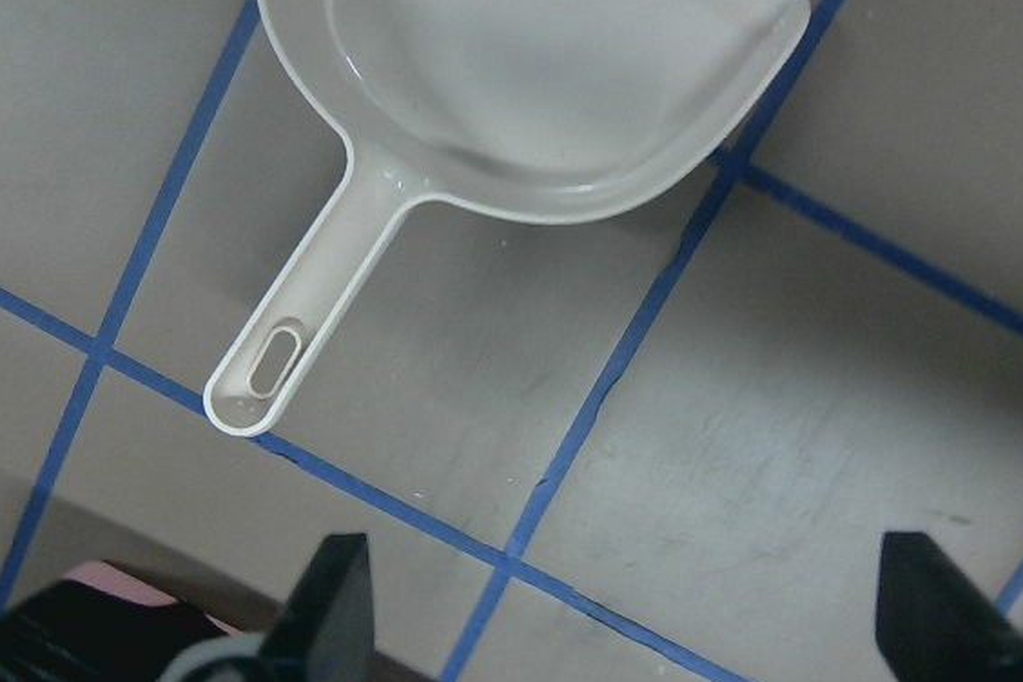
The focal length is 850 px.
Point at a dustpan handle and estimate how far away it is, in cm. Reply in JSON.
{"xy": [256, 378], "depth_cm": 34.9}
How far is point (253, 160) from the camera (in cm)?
41.7
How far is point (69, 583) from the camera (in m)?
0.430
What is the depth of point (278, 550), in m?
0.453
